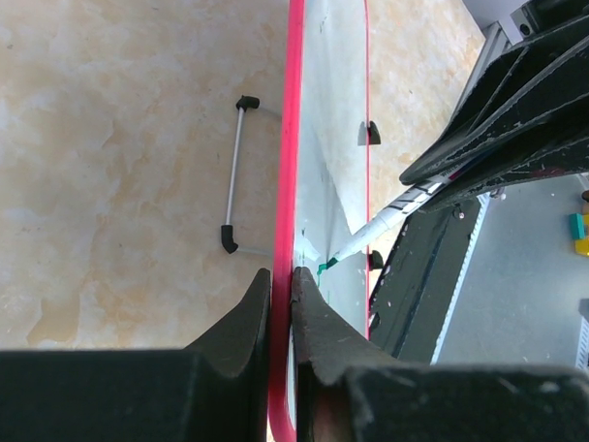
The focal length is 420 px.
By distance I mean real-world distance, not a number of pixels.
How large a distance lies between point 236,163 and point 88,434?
376mm

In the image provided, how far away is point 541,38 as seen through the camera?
178 millimetres

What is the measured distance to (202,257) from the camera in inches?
14.14

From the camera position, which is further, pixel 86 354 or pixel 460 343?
pixel 460 343

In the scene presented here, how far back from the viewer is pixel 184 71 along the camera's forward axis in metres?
0.381

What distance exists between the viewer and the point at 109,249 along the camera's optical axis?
1.031 ft

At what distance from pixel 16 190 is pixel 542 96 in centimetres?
31.4

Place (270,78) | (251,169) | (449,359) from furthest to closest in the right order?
(449,359) → (270,78) → (251,169)

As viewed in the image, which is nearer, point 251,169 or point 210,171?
point 210,171

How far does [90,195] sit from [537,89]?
0.292 meters

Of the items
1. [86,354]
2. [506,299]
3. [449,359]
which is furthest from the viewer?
[506,299]

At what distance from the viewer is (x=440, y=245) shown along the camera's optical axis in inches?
22.13

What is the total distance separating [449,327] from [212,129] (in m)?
0.388

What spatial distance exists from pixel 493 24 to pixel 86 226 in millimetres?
821

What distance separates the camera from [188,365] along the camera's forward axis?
37mm

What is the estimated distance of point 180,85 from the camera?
0.375 m

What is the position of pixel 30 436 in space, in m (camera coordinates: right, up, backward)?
(-0.019, -0.016, -0.029)

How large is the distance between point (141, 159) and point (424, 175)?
238 millimetres

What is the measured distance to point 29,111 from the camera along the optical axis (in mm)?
297

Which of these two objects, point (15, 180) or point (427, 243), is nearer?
point (15, 180)

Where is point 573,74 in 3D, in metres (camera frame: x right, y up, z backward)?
(0.099, 0.052, -0.151)

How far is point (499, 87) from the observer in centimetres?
19.0

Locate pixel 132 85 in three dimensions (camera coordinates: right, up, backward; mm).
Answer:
(-137, 114, -348)
